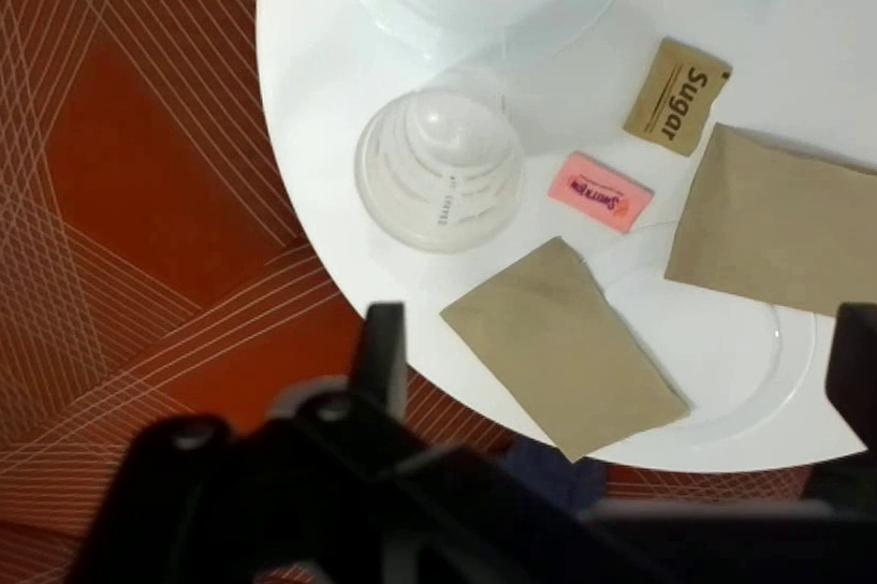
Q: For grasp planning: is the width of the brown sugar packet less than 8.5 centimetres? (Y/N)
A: Y
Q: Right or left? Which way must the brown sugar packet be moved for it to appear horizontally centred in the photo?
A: Left
